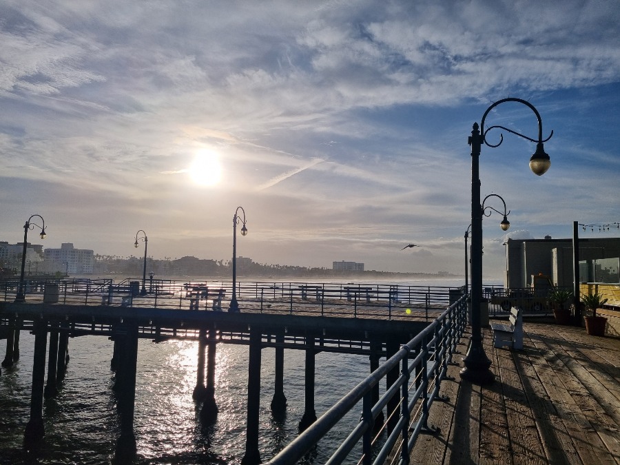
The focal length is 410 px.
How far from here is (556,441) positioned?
4871 mm

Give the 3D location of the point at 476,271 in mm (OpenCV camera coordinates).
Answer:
(3403, 789, 8414)

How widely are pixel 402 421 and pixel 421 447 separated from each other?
849 mm

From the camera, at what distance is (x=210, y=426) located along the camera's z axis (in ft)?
66.9

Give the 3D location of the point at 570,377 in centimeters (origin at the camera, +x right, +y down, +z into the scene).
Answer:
(507, 282, 802)

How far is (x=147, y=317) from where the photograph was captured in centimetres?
2084

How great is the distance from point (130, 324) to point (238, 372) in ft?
43.9

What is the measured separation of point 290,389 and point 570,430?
76.0 ft

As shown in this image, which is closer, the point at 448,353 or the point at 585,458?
the point at 585,458

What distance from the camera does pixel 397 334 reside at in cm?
1711

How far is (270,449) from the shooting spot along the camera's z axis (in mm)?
17781

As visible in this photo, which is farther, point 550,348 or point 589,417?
point 550,348

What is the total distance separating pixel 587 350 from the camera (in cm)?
1094

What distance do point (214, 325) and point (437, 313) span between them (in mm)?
11238

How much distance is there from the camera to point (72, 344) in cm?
4359

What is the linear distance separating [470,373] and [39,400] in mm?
19719

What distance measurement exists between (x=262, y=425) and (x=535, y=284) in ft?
66.8

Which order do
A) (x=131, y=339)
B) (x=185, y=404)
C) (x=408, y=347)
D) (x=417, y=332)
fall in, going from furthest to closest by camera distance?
(x=185, y=404) > (x=131, y=339) > (x=417, y=332) > (x=408, y=347)

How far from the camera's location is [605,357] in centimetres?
1002

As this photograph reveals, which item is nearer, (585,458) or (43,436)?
(585,458)

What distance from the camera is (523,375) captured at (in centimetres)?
805

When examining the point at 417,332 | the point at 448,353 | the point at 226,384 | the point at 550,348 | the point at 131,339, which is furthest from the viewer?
the point at 226,384

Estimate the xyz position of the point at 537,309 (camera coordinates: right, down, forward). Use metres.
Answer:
(12.39, 4.20, 22.39)
